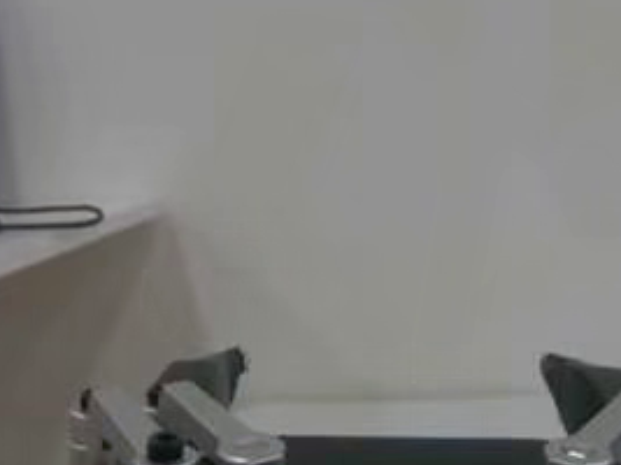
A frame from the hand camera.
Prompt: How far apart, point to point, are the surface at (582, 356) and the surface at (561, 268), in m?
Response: around 0.083 meters

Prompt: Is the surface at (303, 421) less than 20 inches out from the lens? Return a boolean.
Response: false

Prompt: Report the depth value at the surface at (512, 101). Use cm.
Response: around 66.7 centimeters

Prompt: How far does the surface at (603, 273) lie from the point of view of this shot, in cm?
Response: around 67.0 centimeters

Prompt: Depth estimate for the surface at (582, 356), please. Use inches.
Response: around 26.9 inches

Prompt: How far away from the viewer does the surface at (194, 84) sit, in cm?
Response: around 72.9 centimeters

